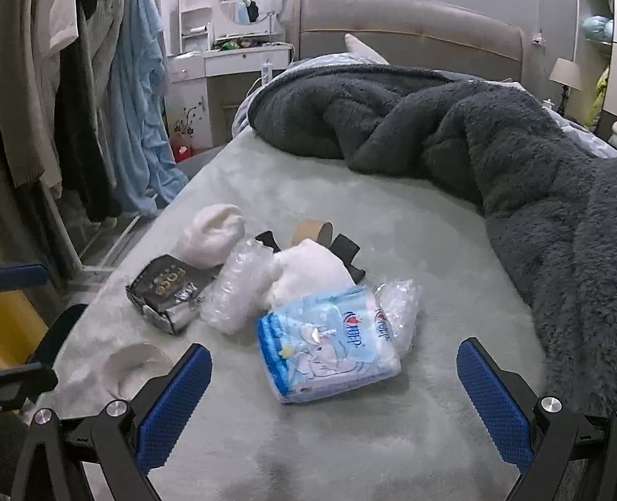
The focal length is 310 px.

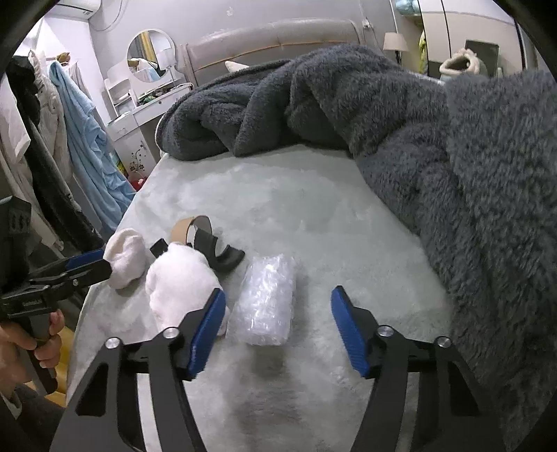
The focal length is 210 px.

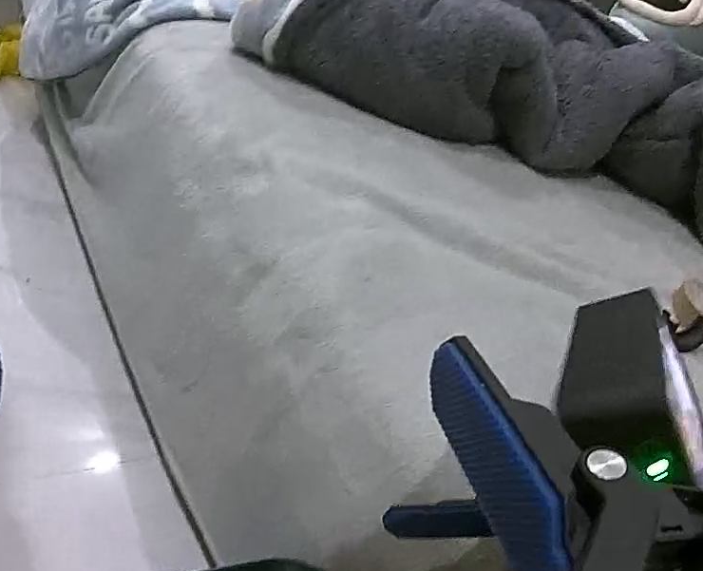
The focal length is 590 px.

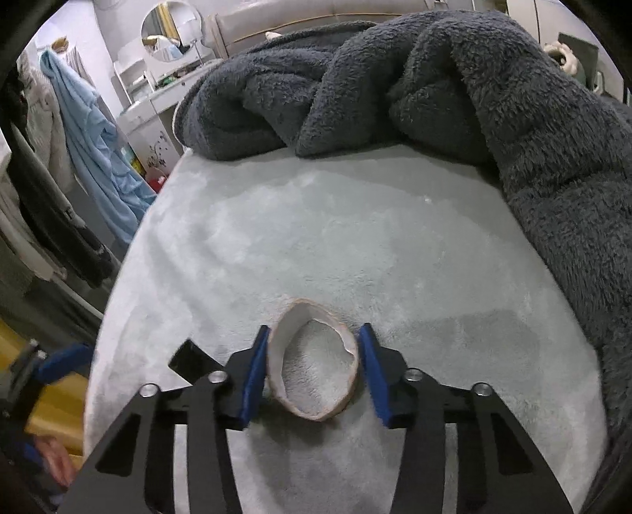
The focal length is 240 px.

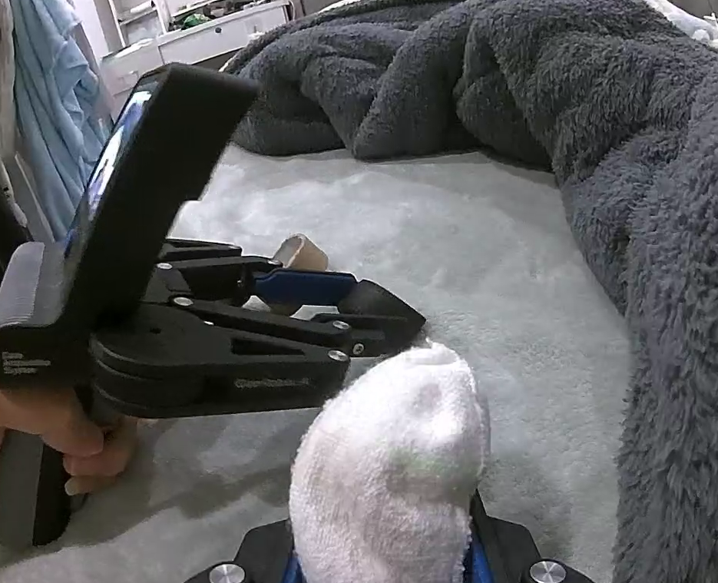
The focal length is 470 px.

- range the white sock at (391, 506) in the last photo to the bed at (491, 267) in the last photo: 208 mm
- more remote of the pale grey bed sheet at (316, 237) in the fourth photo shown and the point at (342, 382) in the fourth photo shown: the pale grey bed sheet at (316, 237) in the fourth photo shown
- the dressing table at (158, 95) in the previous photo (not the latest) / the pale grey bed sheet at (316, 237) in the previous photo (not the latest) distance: 1596 mm
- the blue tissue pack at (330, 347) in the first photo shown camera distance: 162 mm
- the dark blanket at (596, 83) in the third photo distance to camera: 549 mm
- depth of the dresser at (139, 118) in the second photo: 1200 mm
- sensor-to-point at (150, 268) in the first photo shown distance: 240 mm
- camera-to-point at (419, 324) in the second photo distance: 107 mm
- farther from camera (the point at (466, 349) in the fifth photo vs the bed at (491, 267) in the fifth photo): the bed at (491, 267) in the fifth photo
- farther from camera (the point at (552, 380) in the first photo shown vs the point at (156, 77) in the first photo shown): the point at (156, 77) in the first photo shown
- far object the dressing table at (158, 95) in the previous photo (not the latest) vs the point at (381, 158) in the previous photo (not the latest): the dressing table at (158, 95) in the previous photo (not the latest)
